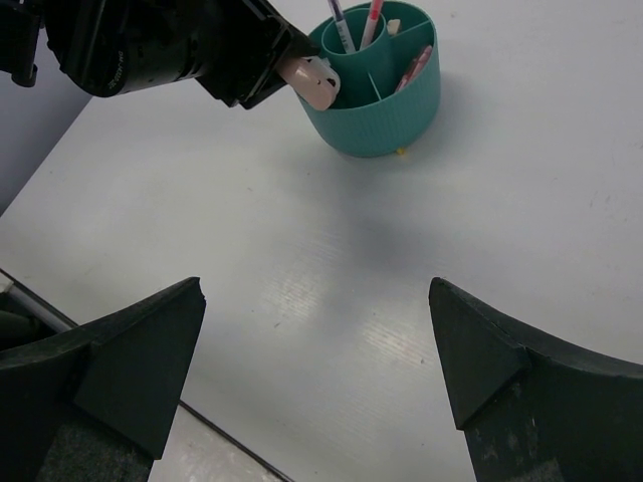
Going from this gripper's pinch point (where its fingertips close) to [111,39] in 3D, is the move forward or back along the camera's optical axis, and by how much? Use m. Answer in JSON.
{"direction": "forward", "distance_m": 0.049}

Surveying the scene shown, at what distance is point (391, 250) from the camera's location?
39.0cm

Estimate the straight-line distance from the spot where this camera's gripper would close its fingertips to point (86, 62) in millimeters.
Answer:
174

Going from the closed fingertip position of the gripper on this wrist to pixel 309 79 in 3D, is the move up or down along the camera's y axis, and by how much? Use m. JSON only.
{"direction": "up", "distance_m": 0.143}

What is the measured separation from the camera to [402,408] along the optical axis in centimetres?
32.8

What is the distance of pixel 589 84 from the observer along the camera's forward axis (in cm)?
39.8

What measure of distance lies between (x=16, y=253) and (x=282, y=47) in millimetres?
547

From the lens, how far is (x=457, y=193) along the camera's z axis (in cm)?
39.3

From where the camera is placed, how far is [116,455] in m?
0.090

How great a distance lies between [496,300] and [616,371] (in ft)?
0.957

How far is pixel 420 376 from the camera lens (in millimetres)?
334

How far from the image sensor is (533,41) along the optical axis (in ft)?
1.449

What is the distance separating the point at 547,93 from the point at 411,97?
0.161 metres

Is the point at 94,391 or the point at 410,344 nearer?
the point at 94,391

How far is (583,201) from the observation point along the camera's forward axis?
0.351m

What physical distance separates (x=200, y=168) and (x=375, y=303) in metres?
0.307

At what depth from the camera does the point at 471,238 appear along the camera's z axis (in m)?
0.369

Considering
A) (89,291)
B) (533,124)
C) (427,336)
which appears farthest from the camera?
(89,291)

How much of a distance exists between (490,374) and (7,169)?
0.826 meters

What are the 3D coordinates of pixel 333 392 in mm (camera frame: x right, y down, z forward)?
(2, 138, 351)

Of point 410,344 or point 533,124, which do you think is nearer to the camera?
point 410,344

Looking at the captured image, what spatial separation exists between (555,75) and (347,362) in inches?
14.44

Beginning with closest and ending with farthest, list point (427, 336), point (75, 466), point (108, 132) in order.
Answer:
1. point (75, 466)
2. point (427, 336)
3. point (108, 132)

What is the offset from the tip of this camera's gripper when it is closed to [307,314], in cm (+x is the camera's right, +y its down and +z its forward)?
(-1.6, 5.7, 24.0)

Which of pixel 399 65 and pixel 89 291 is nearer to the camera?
pixel 399 65

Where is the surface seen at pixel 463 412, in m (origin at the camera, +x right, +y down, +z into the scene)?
(0.038, 0.050, 0.111)

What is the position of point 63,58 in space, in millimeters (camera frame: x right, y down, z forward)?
(-142, -95, 207)
